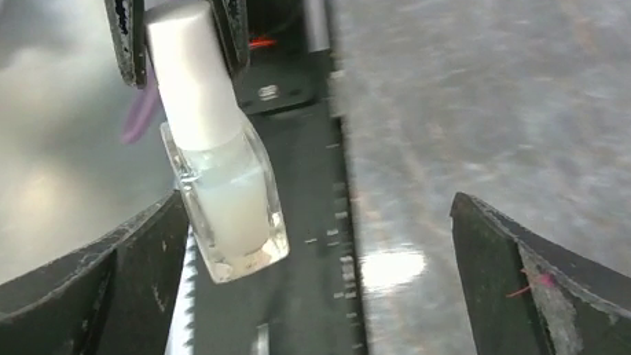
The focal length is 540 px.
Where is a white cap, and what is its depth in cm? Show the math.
Position in the image: (194, 79)
Endpoints: (172, 3), (213, 147)
Span in the image = √((213 - 172)² + (147 - 3)²) = 150 px
Real span ≈ 3.1 cm
Distance from the camera = focal length × real span / span in the image = 540 × 3.1 / 150 = 11.2 cm
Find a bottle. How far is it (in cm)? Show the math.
Position in the image: (224, 175)
Endpoints: (166, 3), (255, 270)
Span in the image = √((255 - 166)² + (270 - 3)²) = 281 px
Real span ≈ 6.6 cm
Distance from the camera = focal length × real span / span in the image = 540 × 6.6 / 281 = 12.7 cm
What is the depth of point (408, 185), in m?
0.370
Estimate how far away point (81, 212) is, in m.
0.432
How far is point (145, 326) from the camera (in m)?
0.110
